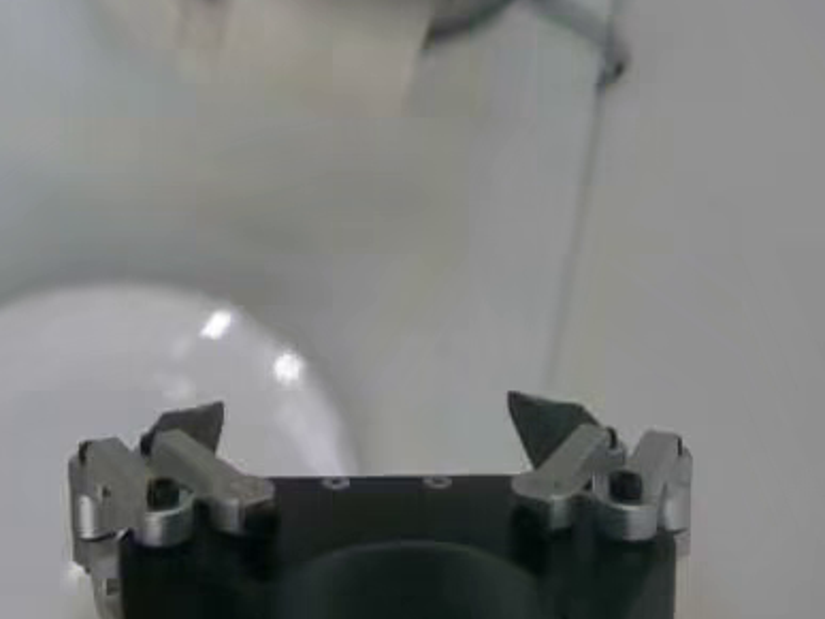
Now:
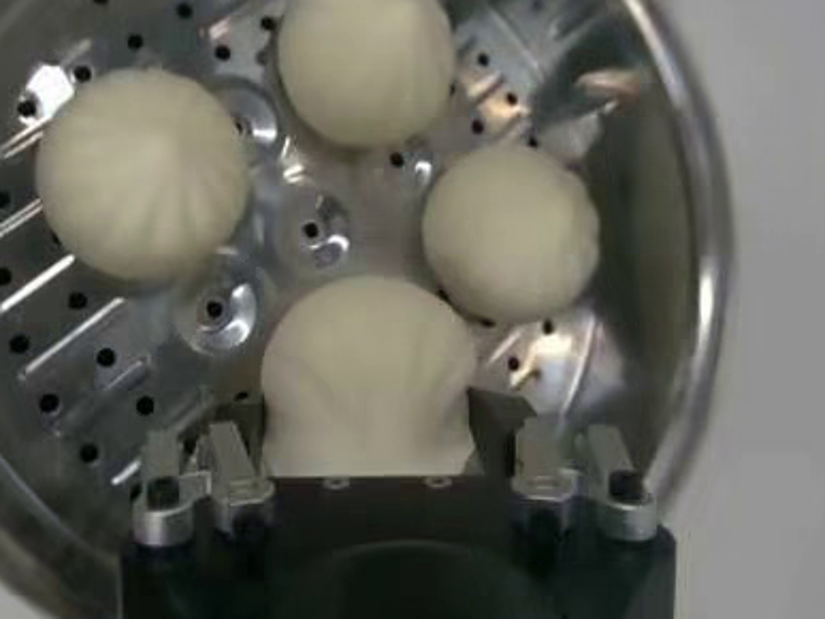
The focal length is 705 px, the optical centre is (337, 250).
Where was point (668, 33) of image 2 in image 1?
out of view
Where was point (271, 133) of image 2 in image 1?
out of view
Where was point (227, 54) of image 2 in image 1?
out of view
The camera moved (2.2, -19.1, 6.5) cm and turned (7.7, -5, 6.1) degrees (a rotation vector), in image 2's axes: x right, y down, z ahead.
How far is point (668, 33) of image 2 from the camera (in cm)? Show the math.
In image 1: out of view, so can't triangulate
Estimated depth ≈ 27.9 cm
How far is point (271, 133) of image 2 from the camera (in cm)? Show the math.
In image 1: out of view, so can't triangulate
Estimated depth ≈ 28.9 cm
